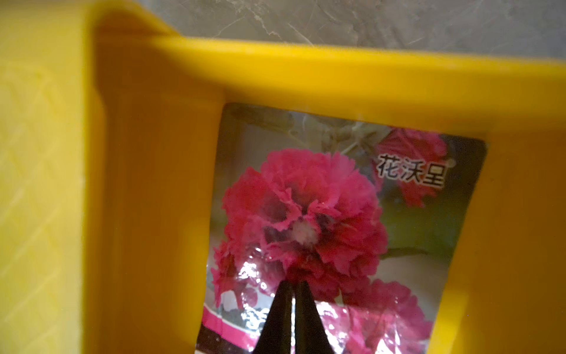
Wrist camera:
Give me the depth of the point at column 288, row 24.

~240mm

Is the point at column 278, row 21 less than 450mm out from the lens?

yes

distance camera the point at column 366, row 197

~89mm

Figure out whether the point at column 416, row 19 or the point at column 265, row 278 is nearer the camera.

the point at column 265, row 278

